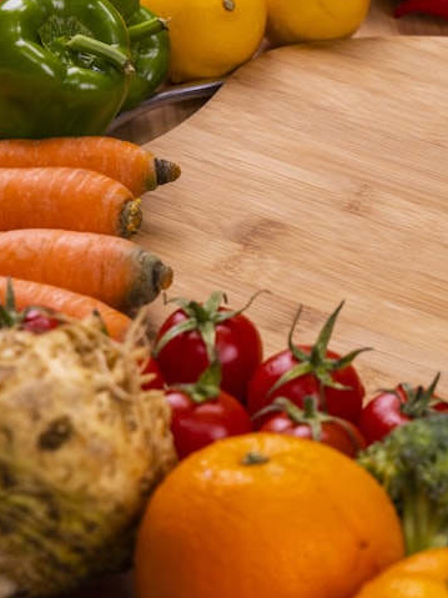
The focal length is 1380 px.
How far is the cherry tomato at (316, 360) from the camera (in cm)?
181.1
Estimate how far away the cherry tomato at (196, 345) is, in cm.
187.4
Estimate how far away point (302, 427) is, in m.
1.695
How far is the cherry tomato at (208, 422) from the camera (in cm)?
168.6
